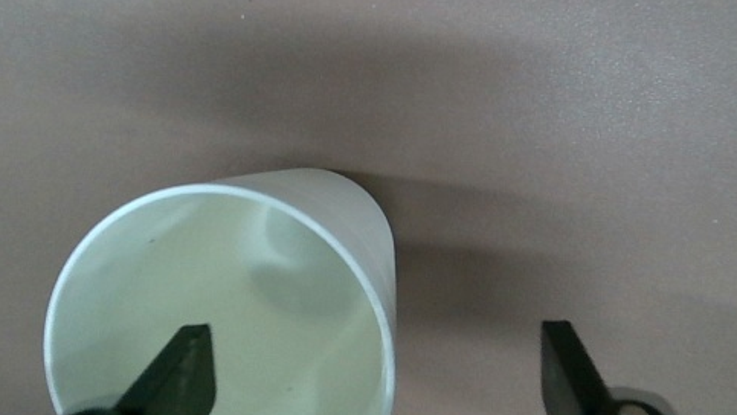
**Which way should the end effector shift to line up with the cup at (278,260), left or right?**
I'm going with left.

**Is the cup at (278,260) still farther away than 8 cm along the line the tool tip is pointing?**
nope

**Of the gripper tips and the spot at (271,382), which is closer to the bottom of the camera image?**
The spot at (271,382) is closer to the bottom edge than the gripper tips.

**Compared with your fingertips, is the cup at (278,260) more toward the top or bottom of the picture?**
The cup at (278,260) is closer to the top edge than the fingertips.

